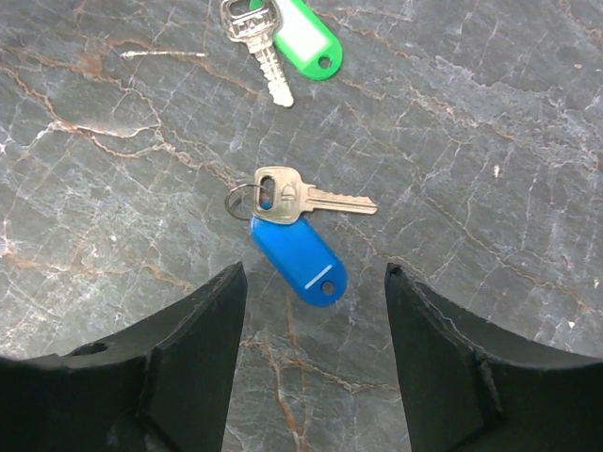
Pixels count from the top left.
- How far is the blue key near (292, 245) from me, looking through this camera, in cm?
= 16.4
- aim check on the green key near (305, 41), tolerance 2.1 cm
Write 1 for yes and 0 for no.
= 0
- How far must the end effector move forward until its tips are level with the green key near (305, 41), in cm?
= 9.2
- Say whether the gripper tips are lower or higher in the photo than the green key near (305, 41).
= lower
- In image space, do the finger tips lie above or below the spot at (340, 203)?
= below
